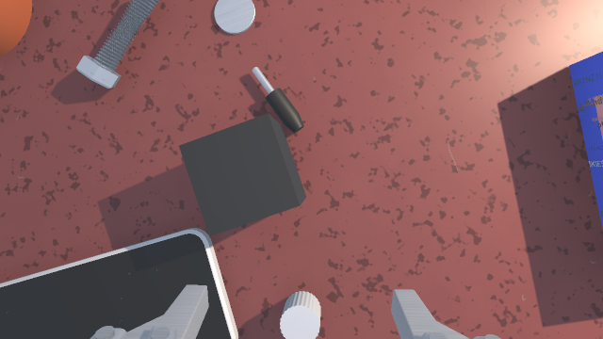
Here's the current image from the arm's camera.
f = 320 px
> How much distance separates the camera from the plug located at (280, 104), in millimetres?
Estimated at 176 millimetres.
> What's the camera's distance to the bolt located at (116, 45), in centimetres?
Around 18.0 centimetres.
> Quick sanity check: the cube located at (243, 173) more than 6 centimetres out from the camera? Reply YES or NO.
YES
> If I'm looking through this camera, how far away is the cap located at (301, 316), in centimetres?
Estimated at 16.6 centimetres.
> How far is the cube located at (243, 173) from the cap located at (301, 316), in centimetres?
roughly 8.1 centimetres
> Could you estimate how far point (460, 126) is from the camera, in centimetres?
Maybe 17.8 centimetres.
